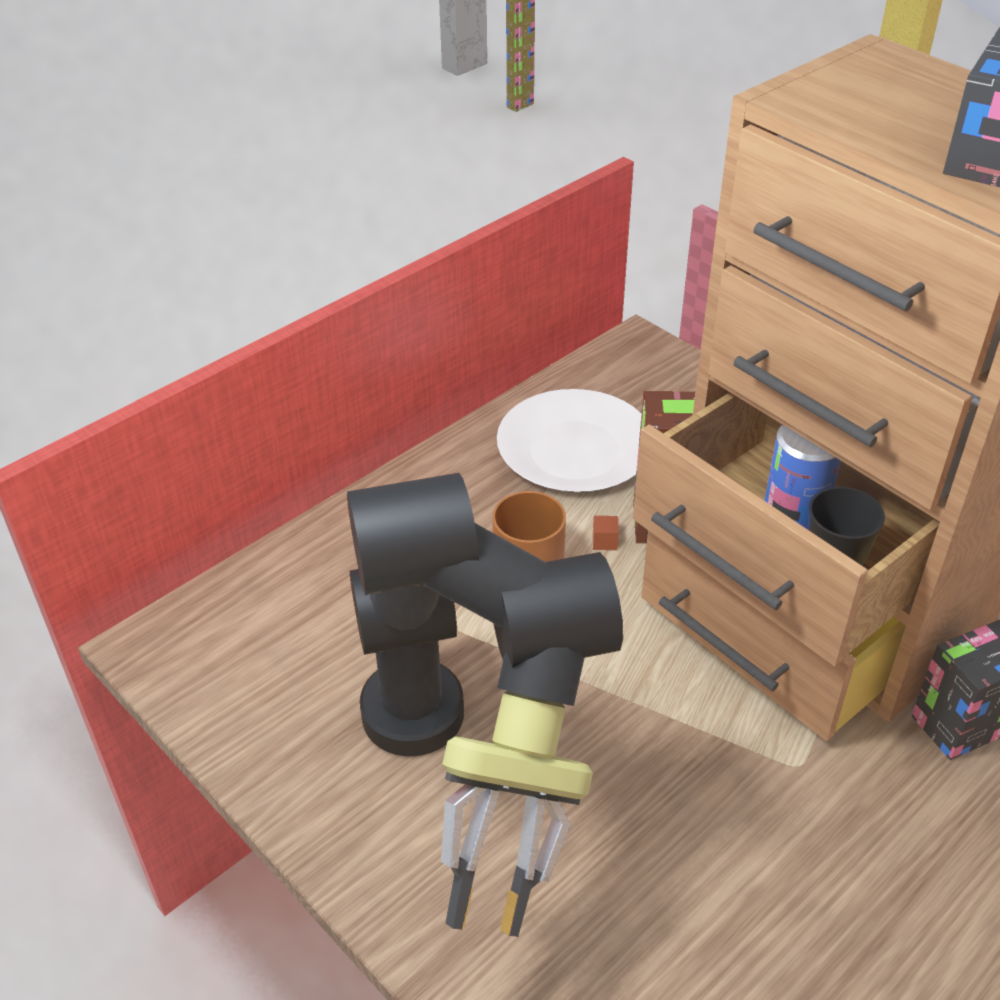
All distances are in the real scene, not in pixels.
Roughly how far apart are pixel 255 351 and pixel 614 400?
1.671 ft

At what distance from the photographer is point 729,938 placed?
1148mm

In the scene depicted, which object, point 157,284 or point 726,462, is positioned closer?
point 726,462

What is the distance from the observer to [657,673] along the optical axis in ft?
4.504

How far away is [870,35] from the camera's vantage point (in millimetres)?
1177

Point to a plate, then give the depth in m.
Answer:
[571, 439], 1.656 m

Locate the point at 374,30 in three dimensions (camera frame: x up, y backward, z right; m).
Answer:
(1.592, -4.213, -0.426)

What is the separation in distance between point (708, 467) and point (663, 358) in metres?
0.625

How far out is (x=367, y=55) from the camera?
160.19 inches

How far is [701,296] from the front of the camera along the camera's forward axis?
1.936 metres

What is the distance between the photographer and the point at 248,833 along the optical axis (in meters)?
1.233

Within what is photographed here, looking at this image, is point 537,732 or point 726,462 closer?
point 537,732

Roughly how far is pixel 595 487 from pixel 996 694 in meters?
0.539

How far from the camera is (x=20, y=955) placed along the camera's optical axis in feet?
5.993

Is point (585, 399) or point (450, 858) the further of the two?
point (585, 399)

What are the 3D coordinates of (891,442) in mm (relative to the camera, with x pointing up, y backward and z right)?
(52, -1117, 352)

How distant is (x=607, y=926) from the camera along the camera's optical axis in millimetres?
1158

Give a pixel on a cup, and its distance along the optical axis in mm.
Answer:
(846, 520), 1250 mm

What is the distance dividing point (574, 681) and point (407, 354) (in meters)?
0.724
